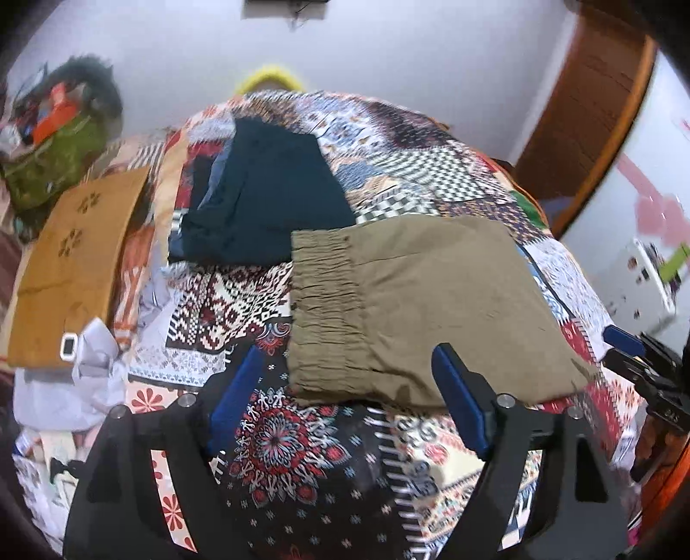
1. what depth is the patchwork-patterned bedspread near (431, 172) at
577 mm
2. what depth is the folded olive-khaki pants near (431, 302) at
218 mm
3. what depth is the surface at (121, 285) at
347 mm
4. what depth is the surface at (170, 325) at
263 mm
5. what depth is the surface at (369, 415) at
165 mm
